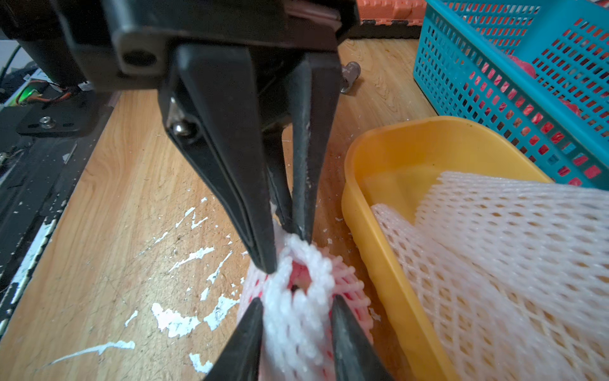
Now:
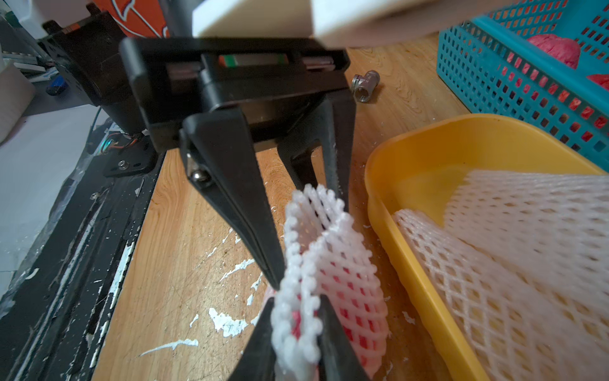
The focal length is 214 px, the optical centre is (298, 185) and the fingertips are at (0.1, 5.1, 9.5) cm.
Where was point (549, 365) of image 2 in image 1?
[511, 363]
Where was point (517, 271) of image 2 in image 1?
[479, 271]
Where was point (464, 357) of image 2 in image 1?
[435, 355]
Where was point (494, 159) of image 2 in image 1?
[464, 163]
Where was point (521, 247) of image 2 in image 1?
[488, 248]
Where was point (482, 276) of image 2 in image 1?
[453, 274]
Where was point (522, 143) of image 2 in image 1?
[489, 151]
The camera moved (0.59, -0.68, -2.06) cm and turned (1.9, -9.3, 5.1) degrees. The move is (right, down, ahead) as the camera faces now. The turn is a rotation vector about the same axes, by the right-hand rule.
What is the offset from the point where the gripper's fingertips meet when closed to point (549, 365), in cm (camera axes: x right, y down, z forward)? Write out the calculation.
Same point in image 1: (511, 363)
Lens distortion: small
With the camera's turn undone = (511, 363) rotated by (-1.9, 9.3, -5.1) degrees = (625, 391)
Disparity in x = 625 - 549 = 76 px
Pixels from centre = 625 - 298 = 327 px
Depth = (focal length * move right - pixels from centre * move ahead) / disparity = (214 * 0.59 - 327 * (-2.06)) / 76 = (126.26 - (-673.62)) / 76 = 799.88 / 76 = 10.5 cm
Right of the camera ~ 12.4 cm
Down from the camera ~ 8.3 cm
From the fingertips = (right, down, depth) - fingertips = (12.4, 8.3, 10.5) - (0.1, 5.1, 9.5) = (12.3, 3.2, 1.0) cm
If I closed now, would that point be between the fingertips? no
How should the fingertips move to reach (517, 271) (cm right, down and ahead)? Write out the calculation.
Same point in image 1: (479, 271)
Lens distortion: small
With the camera's turn undone = (479, 271) rotated by (-1.9, 9.3, -5.1) degrees = (562, 274)
Disparity in x = 562 - 517 = 45 px
Pixels from centre = 562 - 298 = 264 px
Depth = (focal length * move right - pixels from centre * move ahead) / disparity = (214 * 0.59 - 264 * (-2.06)) / 45 = (126.26 - (-543.84)) / 45 = 670.1 / 45 = 14.9 cm
Right of the camera ~ 15.3 cm
Down from the camera ~ 5.6 cm
From the fingertips = (right, down, depth) - fingertips = (15.3, 5.6, 14.9) - (0.1, 5.1, 9.5) = (15.2, 0.5, 5.4) cm
If I closed now, would that point be between the fingertips? no
